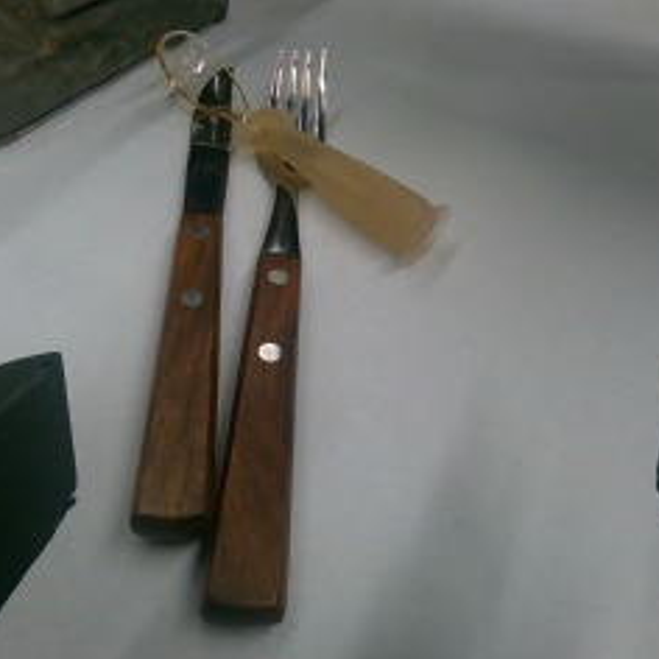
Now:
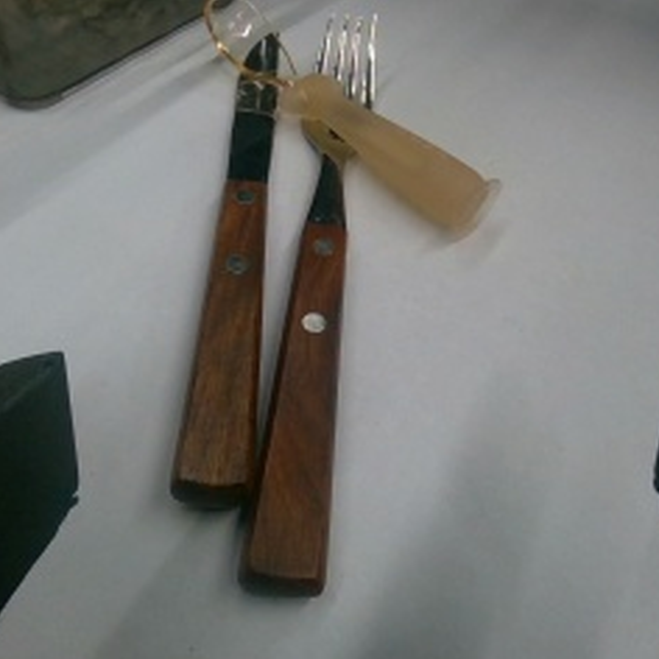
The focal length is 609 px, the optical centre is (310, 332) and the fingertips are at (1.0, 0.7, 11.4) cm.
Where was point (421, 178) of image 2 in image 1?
[373, 206]
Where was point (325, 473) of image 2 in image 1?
[283, 500]
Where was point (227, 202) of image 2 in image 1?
[183, 236]
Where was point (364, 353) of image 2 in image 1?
[321, 379]
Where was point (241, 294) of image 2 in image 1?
[197, 327]
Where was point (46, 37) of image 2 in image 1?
out of view
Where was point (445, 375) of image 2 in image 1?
[402, 397]
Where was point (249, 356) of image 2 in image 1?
[206, 387]
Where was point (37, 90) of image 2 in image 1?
out of view
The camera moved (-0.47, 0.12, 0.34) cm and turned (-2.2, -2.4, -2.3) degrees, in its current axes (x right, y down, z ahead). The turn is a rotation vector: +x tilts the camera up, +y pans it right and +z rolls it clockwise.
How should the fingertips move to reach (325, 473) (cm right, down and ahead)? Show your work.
In image 1: (283, 500)
Lens distortion: small
With the camera's turn undone = (283, 500) rotated by (2.2, 2.4, 2.3) degrees = (302, 474)
Disparity in x = 302 - 325 = -23 px
Pixels from centre = 302 - 310 = -8 px
Depth = (focal length * move right - pixels from centre * move ahead) / disparity = (609 * (-0.47) - (-8) * 0.34) / (-23) = (-286.23 - (-2.72)) / (-23) = -283.51 / (-23) = 12.3 cm
Right of the camera = (x - centre x) * depth / focal length = (325 - 310) * 12.3 / 609 = 0.3 cm
Down from the camera = (y - centre y) * depth / focal length = (473 - 332) * 12.3 / 609 = 2.8 cm
Offset = (right, down, depth) - fingertips = (0.3, 2.8, 12.3) - (1.0, 0.7, 11.4) = (-0.7, 2.1, 0.9) cm
Between the fingers? no
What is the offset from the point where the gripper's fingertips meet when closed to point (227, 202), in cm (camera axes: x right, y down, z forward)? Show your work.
In image 1: (183, 236)
Lens distortion: small
With the camera's turn undone = (183, 236) rotated by (2.2, 2.4, 2.3) degrees = (213, 208)
Disparity in x = 213 - 227 = -14 px
Pixels from centre = 213 - 310 = -97 px
Depth = (focal length * move right - pixels from centre * move ahead) / disparity = (609 * (-0.47) - (-97) * 0.34) / (-14) = (-286.23 - (-32.98)) / (-14) = -253.25 / (-14) = 18.1 cm
Right of the camera = (x - centre x) * depth / focal length = (227 - 310) * 18.1 / 609 = -2.5 cm
Down from the camera = (y - centre y) * depth / focal length = (202 - 332) * 18.1 / 609 = -3.9 cm
Offset = (right, down, depth) - fingertips = (-2.5, -3.9, 18.1) - (1.0, 0.7, 11.4) = (-3.5, -4.6, 6.7) cm
Between the fingers? no
